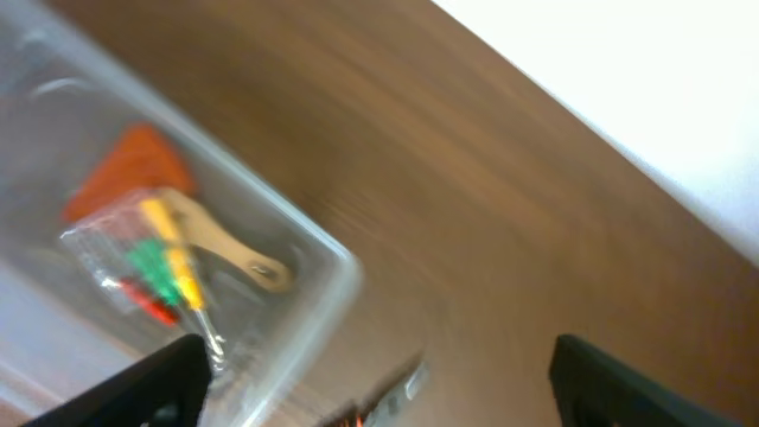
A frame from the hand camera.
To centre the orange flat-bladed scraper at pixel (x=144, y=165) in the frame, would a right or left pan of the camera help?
Left.
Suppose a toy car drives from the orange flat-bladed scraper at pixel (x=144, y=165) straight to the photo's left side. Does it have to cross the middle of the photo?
No.
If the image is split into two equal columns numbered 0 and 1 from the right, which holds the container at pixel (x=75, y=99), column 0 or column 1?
Column 1.
